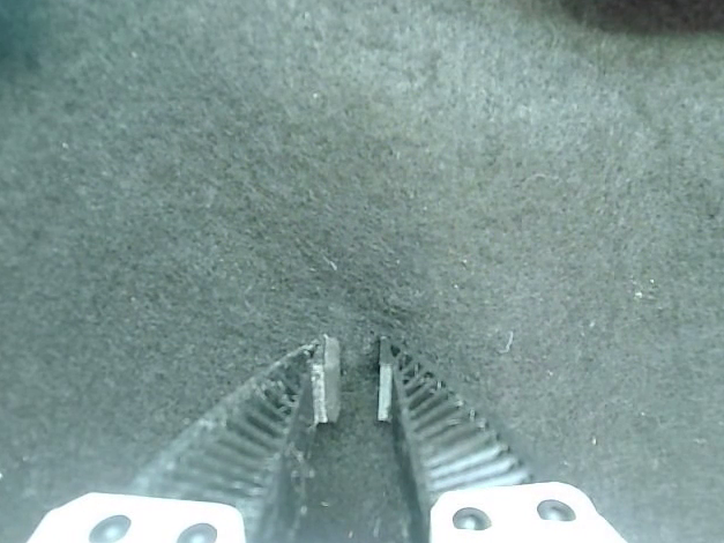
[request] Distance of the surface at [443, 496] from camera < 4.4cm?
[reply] no
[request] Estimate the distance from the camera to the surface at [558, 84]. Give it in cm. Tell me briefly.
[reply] Roughly 13.2cm from the viewpoint.
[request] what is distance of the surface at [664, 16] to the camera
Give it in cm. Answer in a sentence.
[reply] It's 13.1cm away.
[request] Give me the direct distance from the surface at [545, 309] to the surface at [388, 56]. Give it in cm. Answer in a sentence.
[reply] They're about 7.6cm apart.
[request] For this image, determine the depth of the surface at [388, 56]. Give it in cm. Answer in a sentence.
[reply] I'd say 13.0cm.
